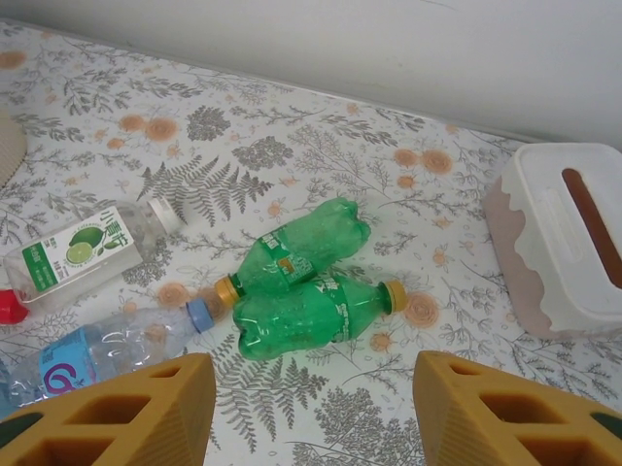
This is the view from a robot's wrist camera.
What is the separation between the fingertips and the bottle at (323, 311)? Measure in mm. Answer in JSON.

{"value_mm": 241}

